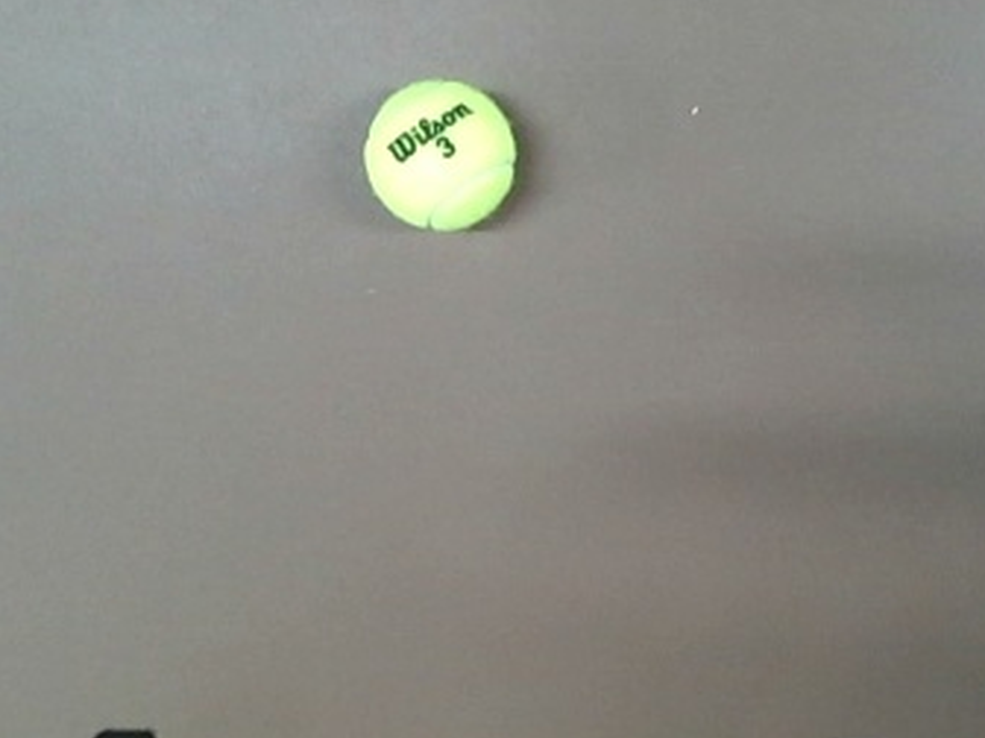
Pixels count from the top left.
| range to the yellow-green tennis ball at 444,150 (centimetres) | 50 |
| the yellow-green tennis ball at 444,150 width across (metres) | 0.07 |
